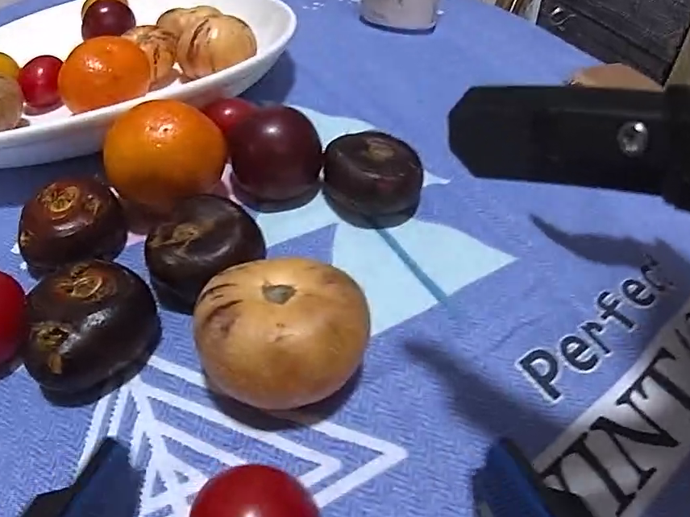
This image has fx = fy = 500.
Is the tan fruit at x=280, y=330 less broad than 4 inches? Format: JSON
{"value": true}
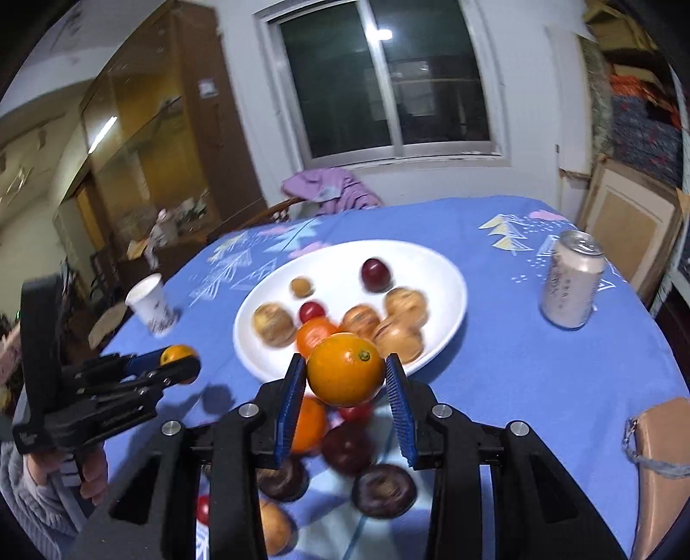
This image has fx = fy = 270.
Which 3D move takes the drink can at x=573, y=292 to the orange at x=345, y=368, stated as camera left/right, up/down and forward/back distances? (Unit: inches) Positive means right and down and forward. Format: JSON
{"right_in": -8.6, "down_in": 1.4, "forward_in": -2.7}
